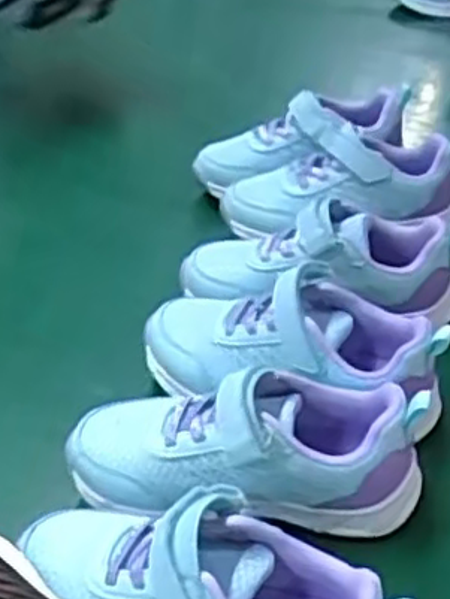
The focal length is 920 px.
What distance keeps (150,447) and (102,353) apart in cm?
14.7

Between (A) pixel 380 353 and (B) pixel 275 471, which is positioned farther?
(A) pixel 380 353

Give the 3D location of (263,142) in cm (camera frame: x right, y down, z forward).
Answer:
(3.2, -12.7, 75.4)

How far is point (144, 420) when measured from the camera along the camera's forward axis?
481mm

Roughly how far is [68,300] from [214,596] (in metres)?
0.32

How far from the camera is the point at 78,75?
3.517 ft

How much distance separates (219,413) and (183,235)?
0.871 feet

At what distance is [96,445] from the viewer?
0.47 meters

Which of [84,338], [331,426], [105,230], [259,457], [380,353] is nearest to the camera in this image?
[259,457]

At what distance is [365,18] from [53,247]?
65.8cm

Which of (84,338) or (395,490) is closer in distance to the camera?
(395,490)

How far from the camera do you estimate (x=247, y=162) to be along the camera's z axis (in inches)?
29.46

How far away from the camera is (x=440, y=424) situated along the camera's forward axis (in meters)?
0.52

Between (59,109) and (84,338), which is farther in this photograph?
(59,109)

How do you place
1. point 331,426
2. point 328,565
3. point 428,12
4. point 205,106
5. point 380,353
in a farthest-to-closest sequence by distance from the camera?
1. point 428,12
2. point 205,106
3. point 380,353
4. point 331,426
5. point 328,565

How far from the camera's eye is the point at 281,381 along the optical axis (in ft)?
1.54

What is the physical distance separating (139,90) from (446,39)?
38.6 cm

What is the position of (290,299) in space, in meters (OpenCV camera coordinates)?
(0.036, 0.000, 0.507)

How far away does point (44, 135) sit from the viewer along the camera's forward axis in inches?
44.22

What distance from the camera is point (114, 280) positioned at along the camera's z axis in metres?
0.65

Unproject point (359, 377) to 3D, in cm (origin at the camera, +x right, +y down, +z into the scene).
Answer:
(7.3, 4.2, 49.1)

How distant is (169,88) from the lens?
1.07 m

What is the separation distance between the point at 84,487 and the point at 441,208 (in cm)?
36.7
